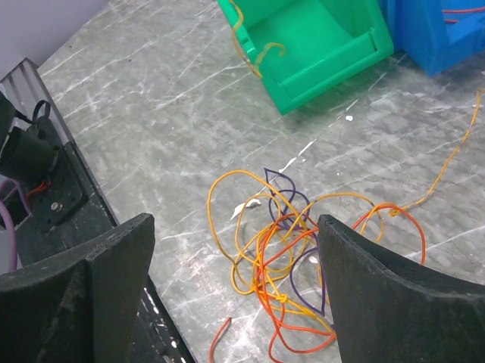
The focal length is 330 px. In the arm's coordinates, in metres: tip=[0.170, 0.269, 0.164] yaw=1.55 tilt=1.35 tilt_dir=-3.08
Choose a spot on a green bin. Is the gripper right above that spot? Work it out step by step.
Green bin: pixel (331, 32)
Spot straight below the gripper: (307, 278)
Error right in the image ≈ 0.051 m
Error up in the image ≈ 0.266 m
Image right, in the arm's axes = (cos(yaw), sin(yaw)) = (cos(1.55), sin(1.55)) = (0.021, 1.000)
Image up, in the arm's axes = (-sin(yaw), cos(yaw)) = (-1.000, 0.021)
Move = error right × image right + error up × image up = 0.051 × (0.021, 1.000) + 0.266 × (-1.000, 0.021) = (-0.265, 0.057) m
Target = tip + move = (0.170, 0.269) + (-0.265, 0.057) = (-0.095, 0.326) m
Distance to move = √((-0.265)² + 0.057²) = 0.271 m
Lined up (within 0.02 m)? 0.271 ≥ 0.02, so no
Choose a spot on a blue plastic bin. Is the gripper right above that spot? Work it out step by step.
Blue plastic bin: pixel (438, 41)
Spot straight below the gripper: (307, 278)
Error right in the image ≈ 0.131 m
Error up in the image ≈ 0.161 m
Image right, in the arm's axes = (cos(yaw), sin(yaw)) = (cos(1.55), sin(1.55)) = (0.021, 1.000)
Image up, in the arm's axes = (-sin(yaw), cos(yaw)) = (-1.000, 0.021)
Move = error right × image right + error up × image up = 0.131 × (0.021, 1.000) + 0.161 × (-1.000, 0.021) = (-0.158, 0.134) m
Target = tip + move = (0.170, 0.269) + (-0.158, 0.134) = (0.012, 0.403) m
Distance to move = √((-0.158)² + 0.134²) = 0.207 m
Lined up (within 0.02 m)? 0.207 ≥ 0.02, so no
